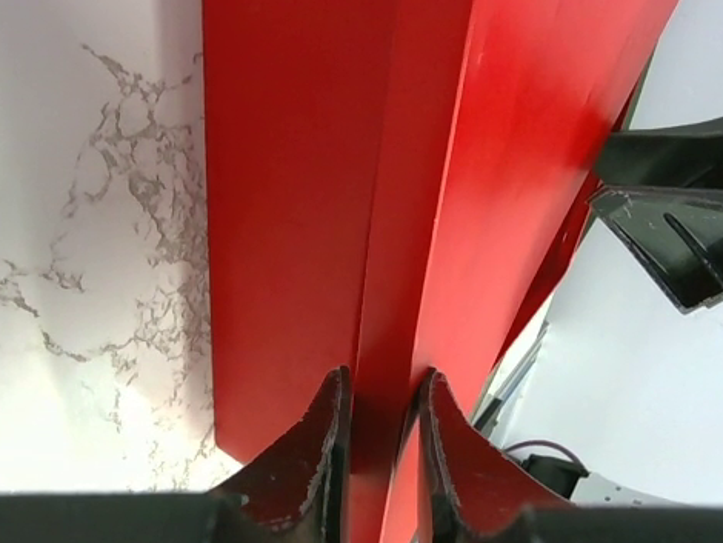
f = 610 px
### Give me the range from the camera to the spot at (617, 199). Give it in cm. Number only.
27.9

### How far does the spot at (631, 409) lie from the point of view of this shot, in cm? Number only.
91.5

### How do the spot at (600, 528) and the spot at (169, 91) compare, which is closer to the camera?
spot at (600, 528)

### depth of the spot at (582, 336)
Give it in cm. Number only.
91.0

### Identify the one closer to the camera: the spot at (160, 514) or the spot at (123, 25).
spot at (160, 514)

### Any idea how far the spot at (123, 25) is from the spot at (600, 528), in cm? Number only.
13.5

